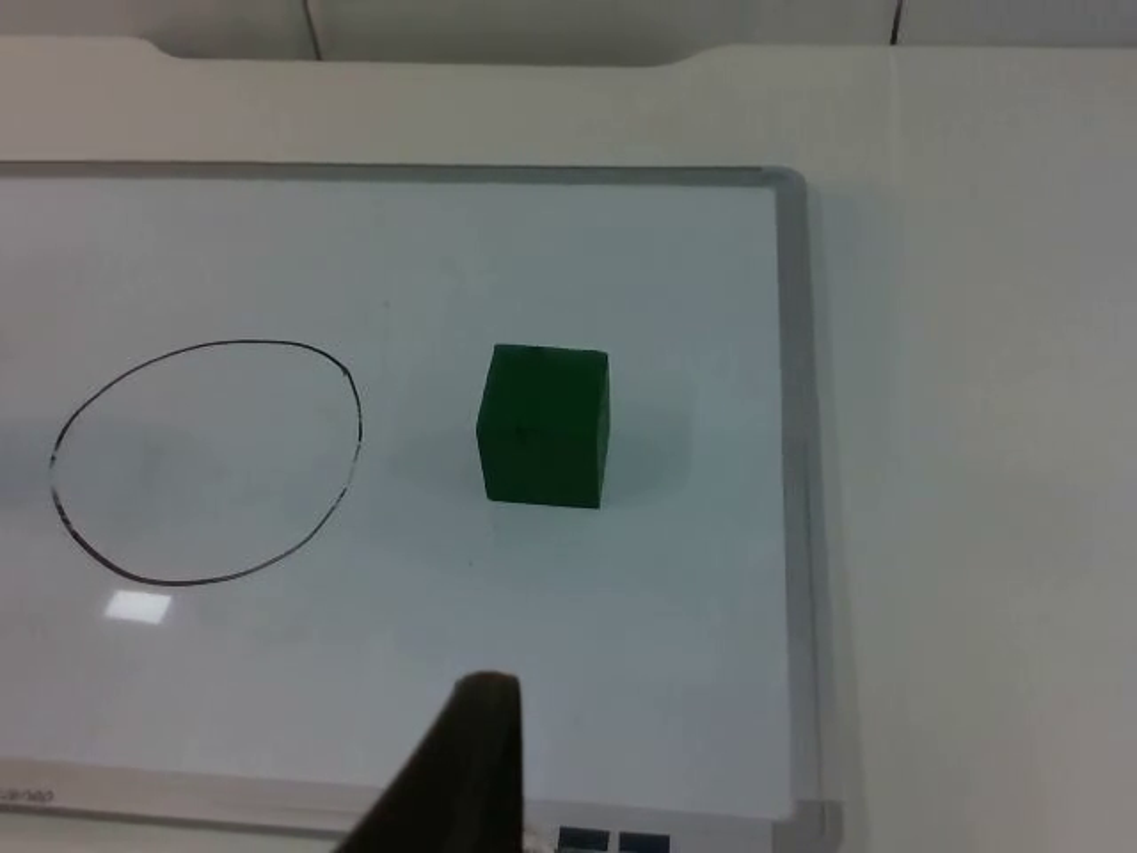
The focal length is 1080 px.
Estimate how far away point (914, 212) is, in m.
0.591
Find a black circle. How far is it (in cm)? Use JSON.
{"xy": [96, 555], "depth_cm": 47.4}
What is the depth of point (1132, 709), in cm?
39.9
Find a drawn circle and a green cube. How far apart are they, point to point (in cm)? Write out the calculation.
Drawn circle: pixel (206, 462), depth ~ 50.2 cm
Green cube: pixel (542, 418), depth ~ 43.6 cm
Gap across the image ~ 15.7 cm
Depth gap = 50.2 - 43.6 = 6.6 cm
Straight-line distance = sqrt(gap across the image**2 + depth gap**2) = sqrt(15.7**2 + 6.6**2) = 17.0 cm
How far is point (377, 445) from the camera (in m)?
0.502
